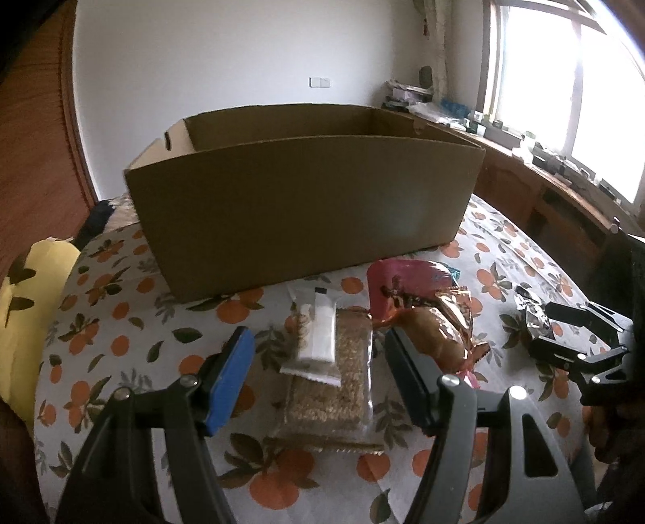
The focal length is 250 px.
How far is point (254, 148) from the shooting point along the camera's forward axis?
127mm

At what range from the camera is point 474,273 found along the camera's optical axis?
236 mm

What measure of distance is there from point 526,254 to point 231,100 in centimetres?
193.2

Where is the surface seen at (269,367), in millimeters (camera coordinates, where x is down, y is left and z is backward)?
(68, 35, -157)

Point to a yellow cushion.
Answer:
[24, 314]

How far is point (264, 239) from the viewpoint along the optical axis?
177mm

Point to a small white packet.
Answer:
[316, 339]

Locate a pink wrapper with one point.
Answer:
[403,282]

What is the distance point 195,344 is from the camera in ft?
0.539

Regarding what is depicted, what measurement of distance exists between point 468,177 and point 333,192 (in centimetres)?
15.2

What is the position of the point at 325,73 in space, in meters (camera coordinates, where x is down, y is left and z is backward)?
(-1.536, -0.042, -1.524)

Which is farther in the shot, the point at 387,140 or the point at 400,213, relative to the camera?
the point at 400,213

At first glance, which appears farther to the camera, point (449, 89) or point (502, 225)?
point (449, 89)

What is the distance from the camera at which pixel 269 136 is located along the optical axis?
32.9cm

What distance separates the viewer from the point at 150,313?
0.589ft

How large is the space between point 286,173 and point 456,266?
20.5cm

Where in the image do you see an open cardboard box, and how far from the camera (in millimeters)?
(306,202), 167 millimeters

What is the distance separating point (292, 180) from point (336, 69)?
206.1 cm

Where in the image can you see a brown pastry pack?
(435, 335)

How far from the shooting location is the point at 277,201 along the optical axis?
0.158m

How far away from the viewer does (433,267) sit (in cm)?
17.9

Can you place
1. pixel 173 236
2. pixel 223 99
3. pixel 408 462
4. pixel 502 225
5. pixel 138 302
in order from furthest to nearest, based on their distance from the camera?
pixel 223 99 > pixel 502 225 > pixel 138 302 > pixel 173 236 > pixel 408 462
